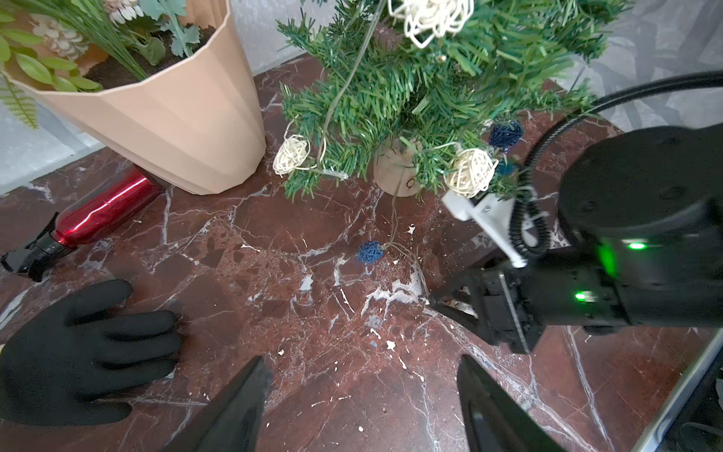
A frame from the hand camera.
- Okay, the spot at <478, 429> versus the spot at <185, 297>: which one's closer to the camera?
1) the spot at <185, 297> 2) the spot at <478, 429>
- 2) the spot at <478, 429>
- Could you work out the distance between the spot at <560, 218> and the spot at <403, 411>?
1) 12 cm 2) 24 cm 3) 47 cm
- 2) 24 cm
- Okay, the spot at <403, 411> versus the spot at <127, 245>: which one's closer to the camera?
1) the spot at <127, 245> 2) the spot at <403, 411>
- 2) the spot at <403, 411>
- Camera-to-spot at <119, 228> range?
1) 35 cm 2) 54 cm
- 1) 35 cm
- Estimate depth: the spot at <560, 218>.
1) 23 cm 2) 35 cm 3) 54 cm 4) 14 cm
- 4) 14 cm
